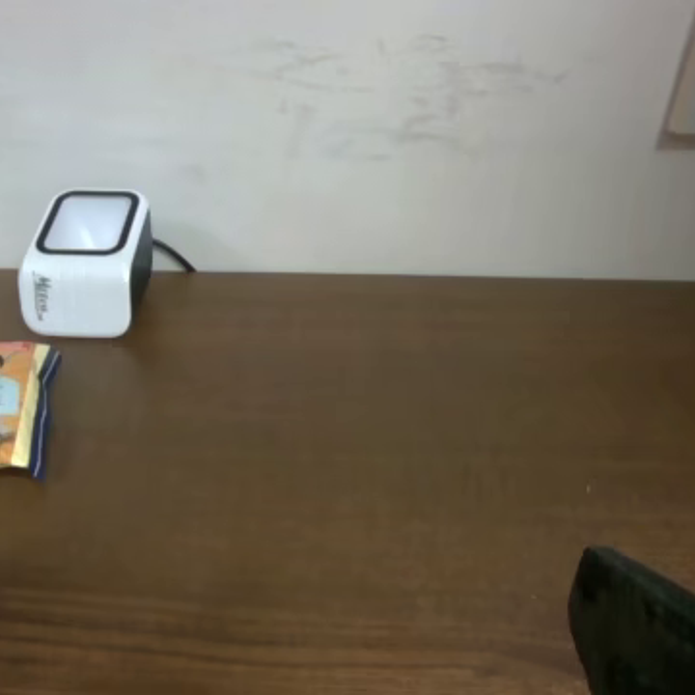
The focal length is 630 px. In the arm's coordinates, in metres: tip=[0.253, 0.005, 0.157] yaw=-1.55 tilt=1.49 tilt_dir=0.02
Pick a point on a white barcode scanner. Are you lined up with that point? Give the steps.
White barcode scanner: pixel (87, 263)
Going straight down, the gripper lands: below the image
Offset right in the image ≈ -0.142 m
Offset up in the image ≈ 0.392 m
Image right, in the arm's axes = (cos(yaw), sin(yaw)) = (cos(-1.55), sin(-1.55)) = (0.021, -1.000)
Image up, in the arm's axes = (-sin(yaw), cos(yaw)) = (1.000, 0.021)
Move = offset right × image right + offset up × image up = -0.142 × (0.021, -1.000) + 0.392 × (1.000, 0.021) = (0.389, 0.150) m
Goal = tip + move = (0.253, 0.005) + (0.389, 0.150) = (0.642, 0.155) m
Length of the move = √(0.389² + 0.150²) = 0.417 m
Lined up (within 0.02 m)? 0.417 ≥ 0.02, so no
